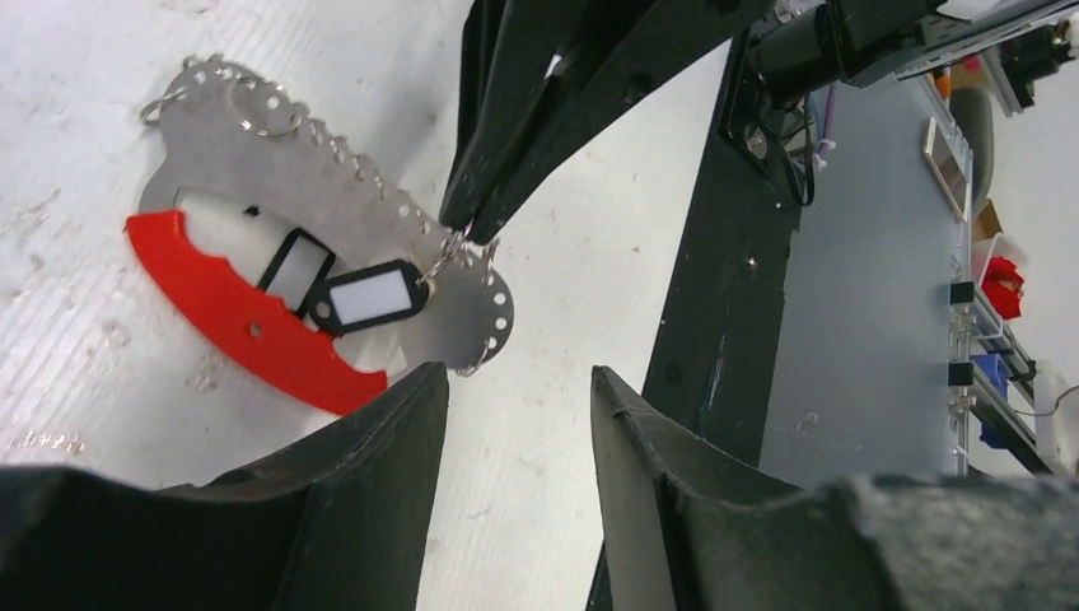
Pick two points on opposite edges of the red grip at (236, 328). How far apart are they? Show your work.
True span: about 2.7 cm
Edges: (221, 349), (265, 293)
Apparent span = sqrt((265 - 221)^2 + (349 - 293)^2) = 71 px
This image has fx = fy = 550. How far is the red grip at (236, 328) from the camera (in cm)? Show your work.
Depth = focal length * true span / apparent span = 550 * 2.7 / 71 = 20.9 cm
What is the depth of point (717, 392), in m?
0.395
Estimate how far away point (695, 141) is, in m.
0.422
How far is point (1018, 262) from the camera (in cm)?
205.5
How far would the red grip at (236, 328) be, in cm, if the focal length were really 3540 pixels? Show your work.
Depth = focal length * true span / apparent span = 3540 * 2.7 / 71 = 134.6 cm
